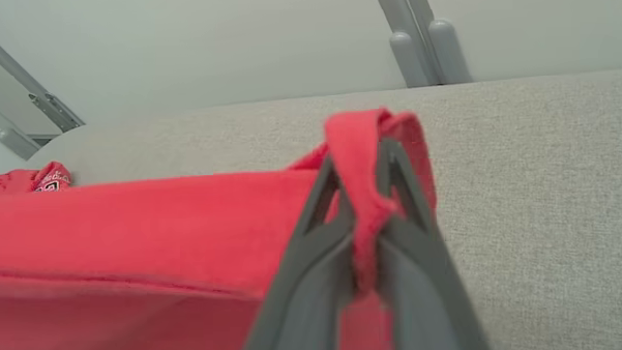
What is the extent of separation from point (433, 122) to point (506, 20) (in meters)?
0.371

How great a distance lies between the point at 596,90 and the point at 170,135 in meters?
0.474

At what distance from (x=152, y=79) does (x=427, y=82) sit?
624 mm

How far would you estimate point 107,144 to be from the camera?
0.695 meters

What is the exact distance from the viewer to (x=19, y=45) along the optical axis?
4.025 ft

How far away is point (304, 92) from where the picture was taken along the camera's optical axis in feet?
3.251

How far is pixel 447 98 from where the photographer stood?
0.467 metres

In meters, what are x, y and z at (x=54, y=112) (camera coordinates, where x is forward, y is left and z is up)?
(1.376, 0.673, 0.166)

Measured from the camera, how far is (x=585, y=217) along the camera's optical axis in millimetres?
330

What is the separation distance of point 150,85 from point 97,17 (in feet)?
0.619

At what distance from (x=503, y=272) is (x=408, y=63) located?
1.855ft

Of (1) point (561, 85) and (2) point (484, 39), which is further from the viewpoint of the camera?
(2) point (484, 39)

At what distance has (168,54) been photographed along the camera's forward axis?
3.441 ft

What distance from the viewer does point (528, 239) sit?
33.9cm

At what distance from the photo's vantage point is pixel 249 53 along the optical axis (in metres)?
0.961

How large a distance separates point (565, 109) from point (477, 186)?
0.102 metres

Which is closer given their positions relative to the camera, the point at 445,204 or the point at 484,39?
the point at 445,204

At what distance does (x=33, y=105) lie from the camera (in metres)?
1.341

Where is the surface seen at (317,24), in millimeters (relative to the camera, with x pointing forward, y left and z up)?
(846, -11, 254)

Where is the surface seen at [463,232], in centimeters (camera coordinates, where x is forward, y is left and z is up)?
(36.3, -10.8, -4.1)
